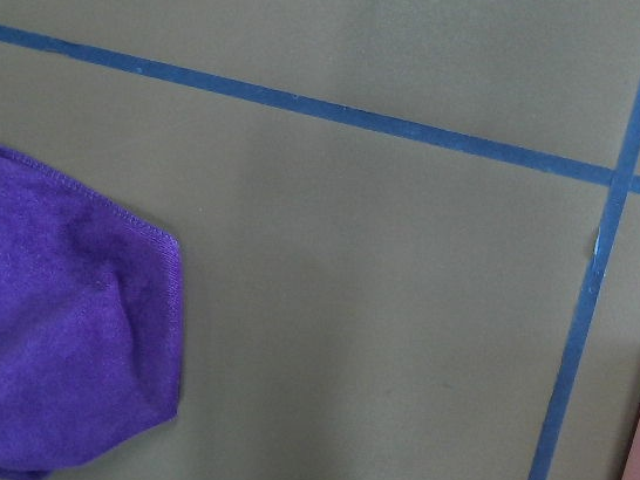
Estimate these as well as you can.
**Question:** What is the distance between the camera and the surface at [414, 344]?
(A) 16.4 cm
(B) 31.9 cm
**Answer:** B

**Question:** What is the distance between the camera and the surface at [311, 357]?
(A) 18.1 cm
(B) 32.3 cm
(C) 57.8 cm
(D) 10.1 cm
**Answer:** B

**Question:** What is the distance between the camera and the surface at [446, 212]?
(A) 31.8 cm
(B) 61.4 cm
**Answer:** A

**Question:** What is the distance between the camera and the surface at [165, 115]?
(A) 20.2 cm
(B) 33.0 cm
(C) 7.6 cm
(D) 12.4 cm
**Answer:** B

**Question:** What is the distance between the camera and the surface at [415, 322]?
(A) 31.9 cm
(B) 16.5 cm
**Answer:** A

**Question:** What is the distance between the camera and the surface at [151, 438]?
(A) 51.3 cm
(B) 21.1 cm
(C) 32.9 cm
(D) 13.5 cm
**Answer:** C

